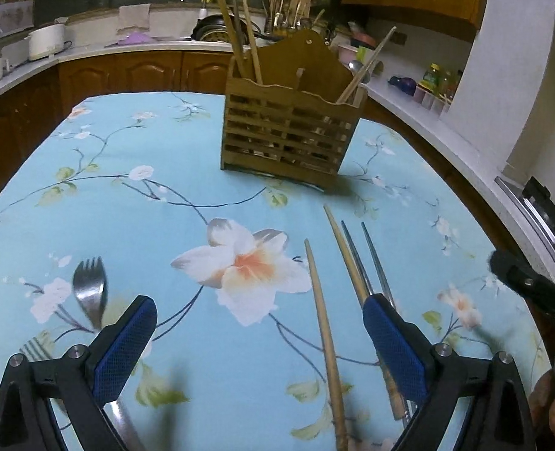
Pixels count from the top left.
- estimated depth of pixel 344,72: 26 cm
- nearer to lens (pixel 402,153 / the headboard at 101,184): not found
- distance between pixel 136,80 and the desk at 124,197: 107 cm
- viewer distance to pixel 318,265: 26 cm
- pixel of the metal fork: 90,293
